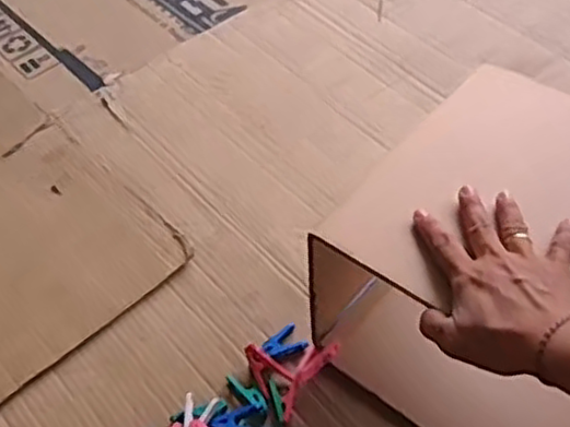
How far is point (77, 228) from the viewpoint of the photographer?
0.86m

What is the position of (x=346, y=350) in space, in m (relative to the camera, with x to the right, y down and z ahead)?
(0.061, 0.137, 0.751)

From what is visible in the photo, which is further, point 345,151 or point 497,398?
point 345,151

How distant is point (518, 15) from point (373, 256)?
0.61m

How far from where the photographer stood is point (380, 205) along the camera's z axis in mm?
615

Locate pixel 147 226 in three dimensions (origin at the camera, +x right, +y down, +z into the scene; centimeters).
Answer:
(-15.5, 1.5, 85.3)

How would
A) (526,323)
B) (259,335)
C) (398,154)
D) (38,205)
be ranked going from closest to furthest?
(526,323) → (398,154) → (259,335) → (38,205)

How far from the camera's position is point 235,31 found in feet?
3.48

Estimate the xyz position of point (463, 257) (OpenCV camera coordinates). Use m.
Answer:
(0.127, 0.031, 0.538)

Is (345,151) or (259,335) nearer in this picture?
(259,335)

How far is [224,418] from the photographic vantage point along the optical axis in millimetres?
695

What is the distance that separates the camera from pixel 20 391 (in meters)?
0.74

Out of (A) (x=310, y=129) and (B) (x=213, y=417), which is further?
(A) (x=310, y=129)

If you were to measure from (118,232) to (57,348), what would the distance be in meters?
0.15

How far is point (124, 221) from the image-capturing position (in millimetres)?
859

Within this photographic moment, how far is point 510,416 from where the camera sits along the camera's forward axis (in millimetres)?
691

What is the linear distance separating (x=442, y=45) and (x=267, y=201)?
350 mm

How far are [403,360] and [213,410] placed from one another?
0.624 ft

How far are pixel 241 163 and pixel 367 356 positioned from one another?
291 millimetres

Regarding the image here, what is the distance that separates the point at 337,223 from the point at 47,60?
24.26 inches

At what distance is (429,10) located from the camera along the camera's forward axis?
1.06 m

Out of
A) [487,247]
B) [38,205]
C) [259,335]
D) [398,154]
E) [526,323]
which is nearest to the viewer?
[526,323]

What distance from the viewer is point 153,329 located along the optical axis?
0.78 meters
